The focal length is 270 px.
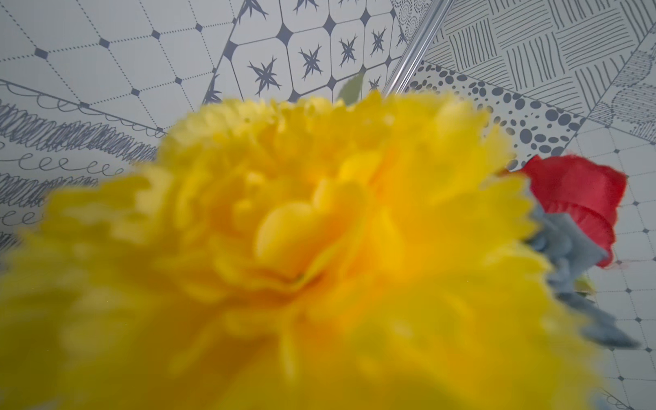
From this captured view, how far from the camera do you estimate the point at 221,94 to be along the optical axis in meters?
0.343

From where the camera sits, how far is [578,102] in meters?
0.472

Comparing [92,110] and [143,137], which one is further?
[143,137]

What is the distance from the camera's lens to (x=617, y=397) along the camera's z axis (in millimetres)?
428

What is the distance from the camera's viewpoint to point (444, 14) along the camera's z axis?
23.22 inches

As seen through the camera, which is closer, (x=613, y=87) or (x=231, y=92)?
(x=231, y=92)

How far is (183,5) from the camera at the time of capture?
267 mm

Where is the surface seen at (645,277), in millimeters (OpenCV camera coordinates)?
(484, 104, 422)

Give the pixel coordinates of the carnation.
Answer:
[298,266]

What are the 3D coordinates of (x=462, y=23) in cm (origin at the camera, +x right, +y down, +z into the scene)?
(28.0, -35.4, 57.8)

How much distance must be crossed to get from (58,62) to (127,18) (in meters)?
0.065

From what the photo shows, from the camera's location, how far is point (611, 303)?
43.8 centimetres

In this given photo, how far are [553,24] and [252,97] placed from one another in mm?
547

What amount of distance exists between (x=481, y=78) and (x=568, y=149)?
0.197 meters

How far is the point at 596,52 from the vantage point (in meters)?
0.465

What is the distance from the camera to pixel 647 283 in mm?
421

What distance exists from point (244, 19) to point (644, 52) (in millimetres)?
603

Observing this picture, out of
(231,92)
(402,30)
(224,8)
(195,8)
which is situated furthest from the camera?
(402,30)
